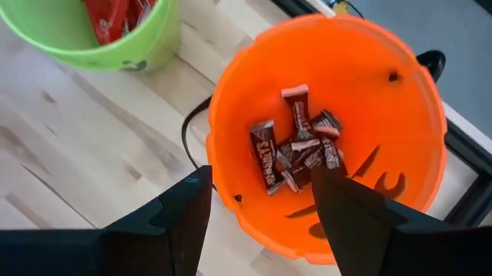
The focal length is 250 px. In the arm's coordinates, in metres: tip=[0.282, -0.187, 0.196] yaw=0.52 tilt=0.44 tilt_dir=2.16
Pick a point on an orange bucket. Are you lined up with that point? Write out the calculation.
Orange bucket: pixel (330, 138)
Where the gripper would land: (259, 165)
Offset right in the picture ≈ 0.083 m
Offset up in the picture ≈ 0.032 m
Picture right, in the arm's axes = (cos(yaw), sin(yaw)) = (cos(0.52), sin(0.52)) = (0.868, 0.497)
Picture up, in the arm's axes = (-sin(yaw), cos(yaw)) = (-0.497, 0.868)
Move = offset right × picture right + offset up × picture up = 0.083 × (0.868, 0.497) + 0.032 × (-0.497, 0.868) = (0.056, 0.069) m
Goal = tip + move = (0.282, -0.187) + (0.056, 0.069) = (0.338, -0.118) m
Length of the move = √(0.056² + 0.069²) = 0.089 m
Lined up (within 0.02 m)? 0.089 ≥ 0.02, so no
